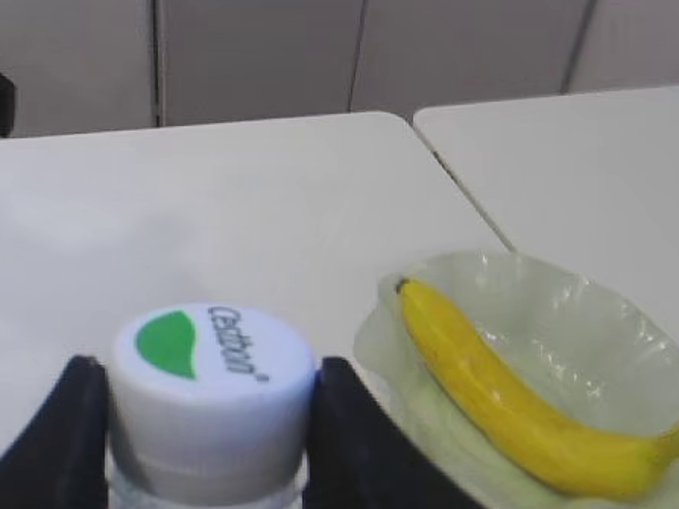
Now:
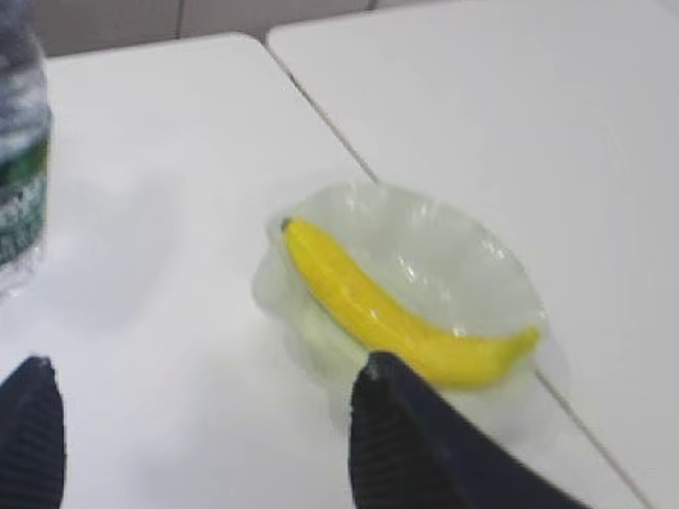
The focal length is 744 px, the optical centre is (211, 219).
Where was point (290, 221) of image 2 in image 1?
[407, 281]
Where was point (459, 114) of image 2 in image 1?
[630, 204]
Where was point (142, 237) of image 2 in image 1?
[250, 292]
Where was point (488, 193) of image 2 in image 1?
[660, 288]
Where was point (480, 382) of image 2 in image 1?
[624, 487]
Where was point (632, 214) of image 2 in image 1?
out of view
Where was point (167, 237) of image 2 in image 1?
[277, 295]
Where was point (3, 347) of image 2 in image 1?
hidden
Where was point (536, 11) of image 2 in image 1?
out of view
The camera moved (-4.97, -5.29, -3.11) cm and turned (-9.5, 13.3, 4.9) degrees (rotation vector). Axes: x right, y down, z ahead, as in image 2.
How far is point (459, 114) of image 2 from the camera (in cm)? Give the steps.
In image 1: (630, 204)
Lens distortion: small
Corrected for the turn = (630, 204) rotated by (9.5, -13.3, -4.9) degrees = (424, 60)
Parallax in y = 60 - 114 = -54 px
Pixels from centre = 60 - 219 = -159 px
Depth = (focal length * move down - pixels from centre * move ahead) / parallax = (744 * (-5.29) - (-159) * (-3.11)) / (-54) = (-3935.76 - 494.49) / (-54) = -4430.25 / (-54) = 82.0 cm
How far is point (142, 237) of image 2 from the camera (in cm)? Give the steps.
In image 1: (250, 292)
Lens distortion: small
Corrected for the turn = (250, 292) rotated by (9.5, -13.3, -4.9) degrees = (77, 172)
Parallax in x = 77 - 142 = -65 px
Pixels from centre = 77 - 211 = -134 px
Depth = (focal length * move right - pixels from centre * move ahead) / parallax = (744 * (-4.97) - (-134) * (-3.11)) / (-65) = (-3697.68 - 416.74) / (-65) = -4114.42 / (-65) = 63.3 cm
